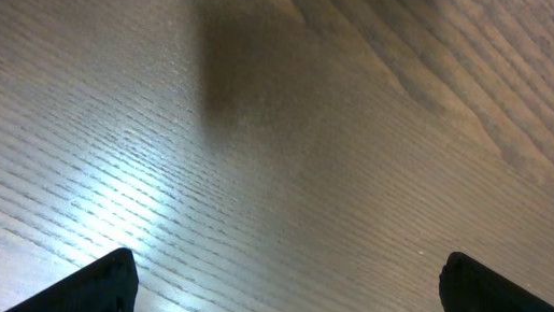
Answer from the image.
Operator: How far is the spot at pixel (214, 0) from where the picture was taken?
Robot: The camera is 18.3 centimetres from the spot at pixel (214, 0).
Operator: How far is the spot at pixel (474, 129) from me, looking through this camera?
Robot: Estimated at 22.5 centimetres.
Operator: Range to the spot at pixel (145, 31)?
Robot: The spot at pixel (145, 31) sits about 18.1 centimetres away.
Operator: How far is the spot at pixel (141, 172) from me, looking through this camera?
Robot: Looks like 19.6 centimetres.
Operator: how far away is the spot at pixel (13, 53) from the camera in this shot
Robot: 17.3 centimetres from the camera.
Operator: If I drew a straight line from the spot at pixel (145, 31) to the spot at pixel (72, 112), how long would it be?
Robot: They're about 5.6 centimetres apart.
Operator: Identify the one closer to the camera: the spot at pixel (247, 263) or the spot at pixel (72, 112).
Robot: The nearer one is the spot at pixel (72, 112).
